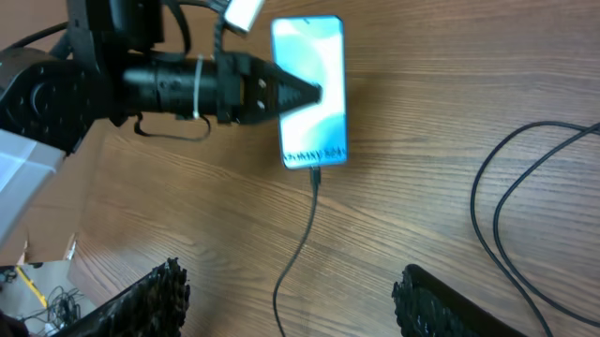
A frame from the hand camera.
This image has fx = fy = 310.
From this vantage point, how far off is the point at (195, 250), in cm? ~61.7 centimeters
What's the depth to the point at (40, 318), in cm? ~262.9 centimeters
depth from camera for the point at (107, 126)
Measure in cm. ~87.0 centimeters
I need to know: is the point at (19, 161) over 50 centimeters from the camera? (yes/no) no
